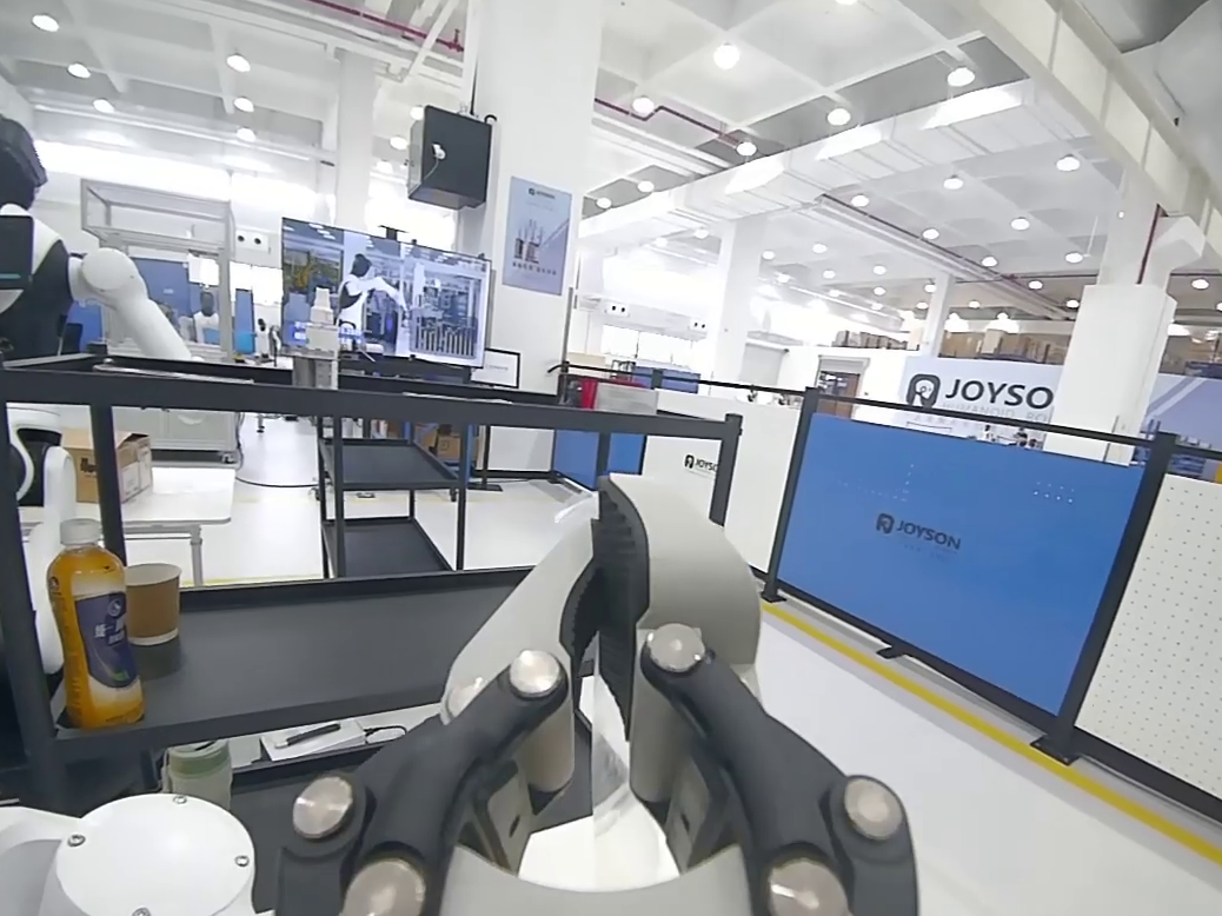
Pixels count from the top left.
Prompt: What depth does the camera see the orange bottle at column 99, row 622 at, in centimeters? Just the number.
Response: 51.5

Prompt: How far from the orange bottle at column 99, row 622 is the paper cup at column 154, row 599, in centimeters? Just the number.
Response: 16.9

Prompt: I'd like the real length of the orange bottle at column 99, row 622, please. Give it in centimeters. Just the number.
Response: 20.1

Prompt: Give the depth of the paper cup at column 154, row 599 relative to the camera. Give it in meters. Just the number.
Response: 0.668

